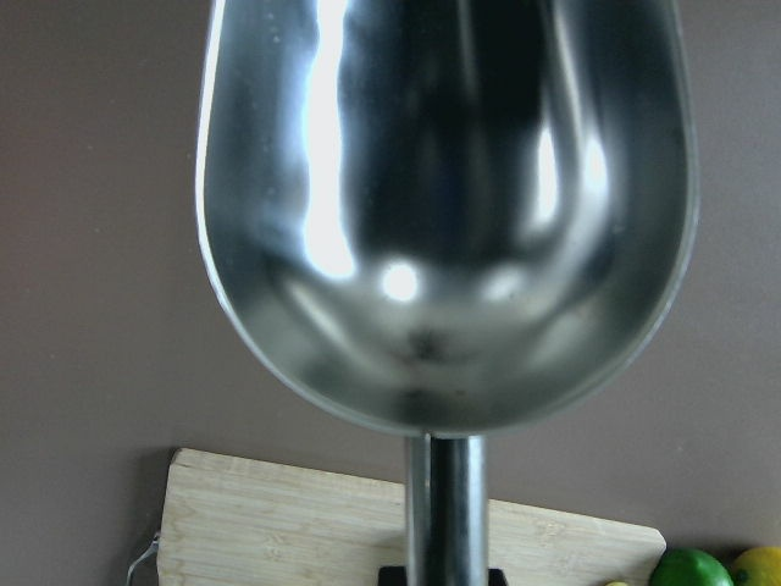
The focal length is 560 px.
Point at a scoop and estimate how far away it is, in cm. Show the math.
Location: (446, 188)
Endpoints: (216, 293), (673, 293)
Apparent span = 673 - 216 = 457 px
Actual span: about 10.7 cm
Depth = focal length * actual span / apparent span = 560 * 10.7 / 457 = 13.1 cm
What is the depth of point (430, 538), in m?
0.104
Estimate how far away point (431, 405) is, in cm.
11.9
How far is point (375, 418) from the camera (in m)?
0.117
